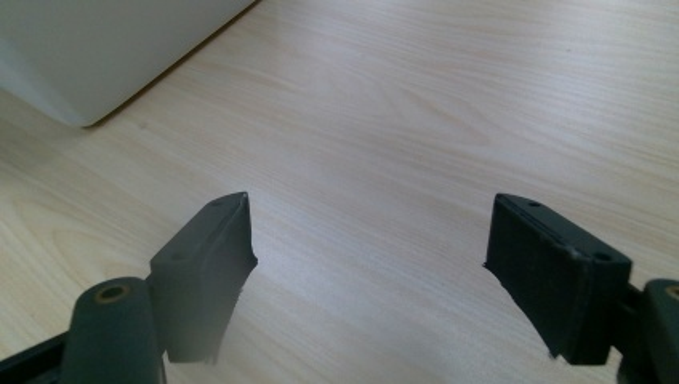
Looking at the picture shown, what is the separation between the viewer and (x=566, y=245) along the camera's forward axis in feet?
0.23

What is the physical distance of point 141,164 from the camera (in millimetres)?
212

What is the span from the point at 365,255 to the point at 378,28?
0.629 ft

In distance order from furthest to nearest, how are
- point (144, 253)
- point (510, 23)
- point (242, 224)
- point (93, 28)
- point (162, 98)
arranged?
point (510, 23) → point (162, 98) → point (93, 28) → point (144, 253) → point (242, 224)

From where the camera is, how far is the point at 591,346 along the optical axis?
70 mm

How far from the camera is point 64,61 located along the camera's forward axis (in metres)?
0.20

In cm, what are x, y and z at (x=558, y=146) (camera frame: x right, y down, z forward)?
(12.9, -2.7, 20.4)

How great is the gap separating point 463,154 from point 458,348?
0.11 metres

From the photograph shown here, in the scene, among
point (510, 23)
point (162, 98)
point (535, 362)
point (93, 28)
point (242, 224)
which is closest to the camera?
point (242, 224)

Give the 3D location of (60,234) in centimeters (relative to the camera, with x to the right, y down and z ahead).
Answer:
(-15.2, 2.3, 18.8)

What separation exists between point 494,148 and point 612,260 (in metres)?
0.15

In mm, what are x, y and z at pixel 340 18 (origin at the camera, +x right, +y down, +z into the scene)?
(1, -142, 285)

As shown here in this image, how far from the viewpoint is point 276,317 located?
0.16 m

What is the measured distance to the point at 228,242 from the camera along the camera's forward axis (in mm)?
80

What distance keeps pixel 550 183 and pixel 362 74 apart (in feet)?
0.45

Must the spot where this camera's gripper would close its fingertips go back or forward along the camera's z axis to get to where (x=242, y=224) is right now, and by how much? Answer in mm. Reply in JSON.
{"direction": "back", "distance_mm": 23}

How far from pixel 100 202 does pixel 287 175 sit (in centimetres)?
10.8

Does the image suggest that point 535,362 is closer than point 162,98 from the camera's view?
Yes

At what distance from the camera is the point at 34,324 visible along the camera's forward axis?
0.16m

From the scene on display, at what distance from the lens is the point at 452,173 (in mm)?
197

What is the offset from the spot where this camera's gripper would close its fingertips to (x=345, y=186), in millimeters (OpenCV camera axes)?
(-5, -9, 84)

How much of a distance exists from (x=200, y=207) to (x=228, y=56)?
13.3 centimetres

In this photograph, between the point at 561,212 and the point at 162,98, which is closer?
the point at 561,212

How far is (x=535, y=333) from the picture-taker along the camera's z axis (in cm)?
15.0

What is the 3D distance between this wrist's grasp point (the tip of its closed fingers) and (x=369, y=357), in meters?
0.07

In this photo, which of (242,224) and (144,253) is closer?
(242,224)

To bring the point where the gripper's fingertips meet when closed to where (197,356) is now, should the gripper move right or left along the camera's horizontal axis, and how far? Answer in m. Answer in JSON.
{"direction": "left", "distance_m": 0.038}
